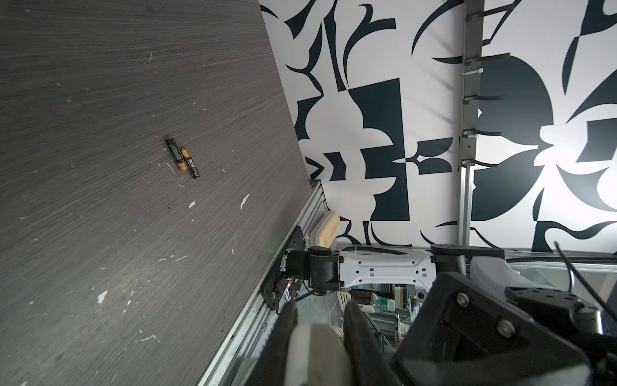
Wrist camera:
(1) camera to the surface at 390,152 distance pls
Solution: about 0.651 m
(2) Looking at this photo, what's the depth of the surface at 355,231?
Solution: about 0.850 m
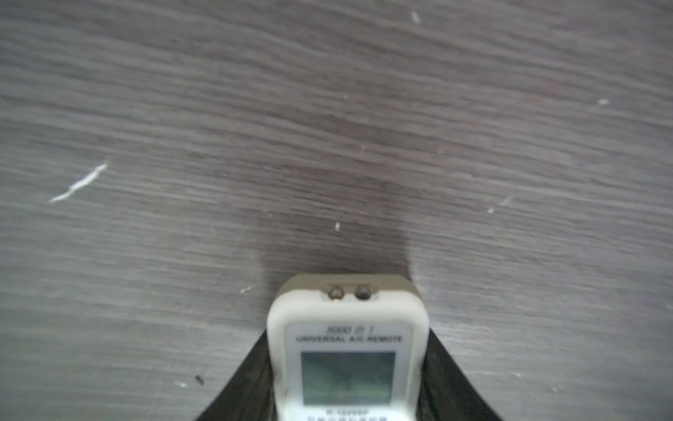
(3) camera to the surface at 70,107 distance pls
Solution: about 0.068 m
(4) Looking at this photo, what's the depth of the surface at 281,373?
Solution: about 0.074 m
